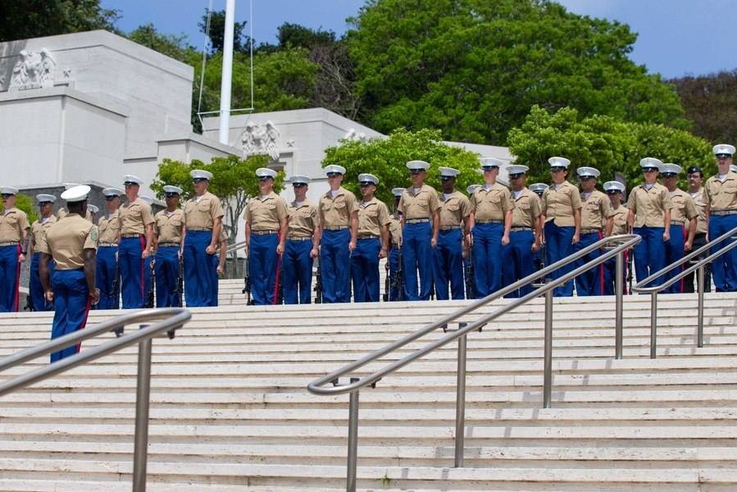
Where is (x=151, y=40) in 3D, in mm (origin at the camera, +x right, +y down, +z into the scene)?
(-10414, -9844, 52016)

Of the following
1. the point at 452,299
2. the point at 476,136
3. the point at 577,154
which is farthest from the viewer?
the point at 476,136

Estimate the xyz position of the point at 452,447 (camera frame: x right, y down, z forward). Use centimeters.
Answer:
(52, 123, 658)

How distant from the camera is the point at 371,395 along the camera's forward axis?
7.69m

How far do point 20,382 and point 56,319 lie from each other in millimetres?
6158

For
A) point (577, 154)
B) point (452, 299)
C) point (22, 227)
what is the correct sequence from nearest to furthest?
point (452, 299)
point (22, 227)
point (577, 154)

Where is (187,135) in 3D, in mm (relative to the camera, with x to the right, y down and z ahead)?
(-4701, -2861, 28127)

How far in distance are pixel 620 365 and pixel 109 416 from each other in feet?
12.0

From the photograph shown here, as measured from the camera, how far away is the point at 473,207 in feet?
40.7

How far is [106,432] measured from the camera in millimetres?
7375

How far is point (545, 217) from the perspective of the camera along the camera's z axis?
12722mm

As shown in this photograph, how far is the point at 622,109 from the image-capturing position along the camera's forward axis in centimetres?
4344

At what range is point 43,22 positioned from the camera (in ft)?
122

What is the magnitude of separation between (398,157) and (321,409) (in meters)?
21.2

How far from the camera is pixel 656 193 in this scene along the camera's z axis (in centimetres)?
1232

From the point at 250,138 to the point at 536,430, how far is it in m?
28.5

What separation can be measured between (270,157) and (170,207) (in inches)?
782

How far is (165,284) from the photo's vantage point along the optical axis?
13.4m

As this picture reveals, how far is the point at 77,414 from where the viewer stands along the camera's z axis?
778 centimetres

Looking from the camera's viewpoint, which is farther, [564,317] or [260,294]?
[260,294]

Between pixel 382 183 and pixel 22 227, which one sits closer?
pixel 22 227

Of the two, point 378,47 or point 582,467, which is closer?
point 582,467

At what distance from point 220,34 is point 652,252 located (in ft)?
171
